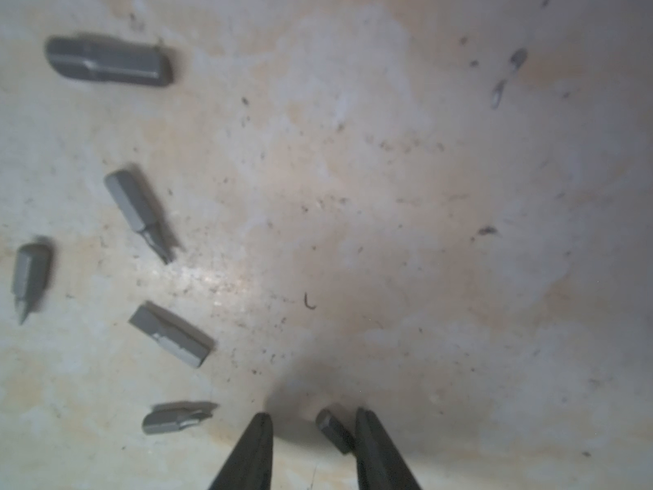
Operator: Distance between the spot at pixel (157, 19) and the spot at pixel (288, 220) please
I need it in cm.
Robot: 5.1 centimetres
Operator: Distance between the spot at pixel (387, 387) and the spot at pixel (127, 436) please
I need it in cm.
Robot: 9.7 centimetres
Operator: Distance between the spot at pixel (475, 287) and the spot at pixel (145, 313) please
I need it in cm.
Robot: 9.7 centimetres
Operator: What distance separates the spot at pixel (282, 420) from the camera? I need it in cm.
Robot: 9.1 centimetres
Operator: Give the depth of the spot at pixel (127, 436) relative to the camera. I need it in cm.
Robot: 9.6 centimetres
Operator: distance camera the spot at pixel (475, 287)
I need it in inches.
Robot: 3.1 inches
